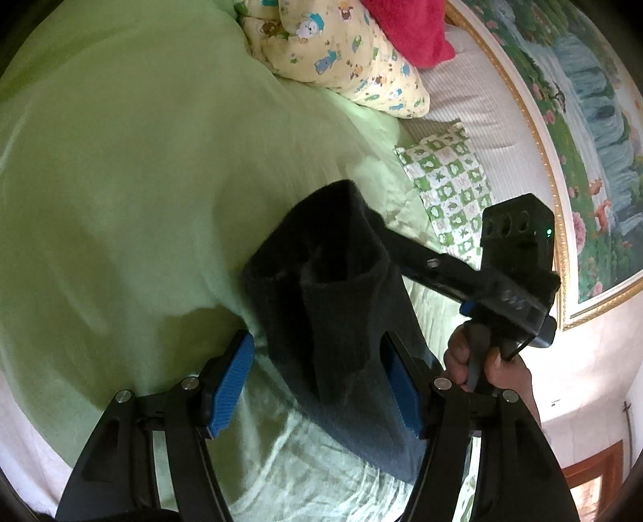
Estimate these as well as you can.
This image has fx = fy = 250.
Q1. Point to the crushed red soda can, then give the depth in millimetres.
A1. I can't find the crushed red soda can in this picture.

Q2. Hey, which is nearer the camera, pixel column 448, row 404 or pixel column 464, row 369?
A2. Pixel column 448, row 404

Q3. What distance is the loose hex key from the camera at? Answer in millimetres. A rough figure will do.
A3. This photo doesn't show any loose hex key.

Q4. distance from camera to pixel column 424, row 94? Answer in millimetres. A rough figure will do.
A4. 424 millimeters

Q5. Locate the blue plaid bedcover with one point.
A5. I'd need a view that shows the blue plaid bedcover, and this one doesn't.

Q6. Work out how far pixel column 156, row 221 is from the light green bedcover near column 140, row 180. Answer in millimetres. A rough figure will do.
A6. 20 millimeters

